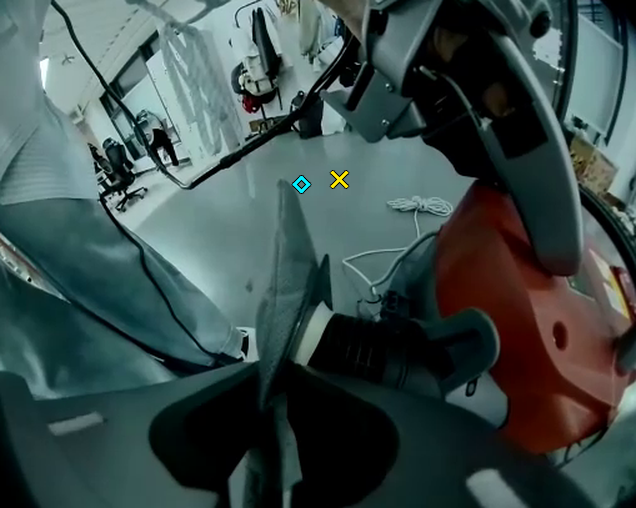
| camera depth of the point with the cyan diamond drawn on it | 111.9 centimetres |
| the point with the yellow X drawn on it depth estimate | 110.8 centimetres |
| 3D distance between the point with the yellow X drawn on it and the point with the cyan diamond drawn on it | 22.4 centimetres |
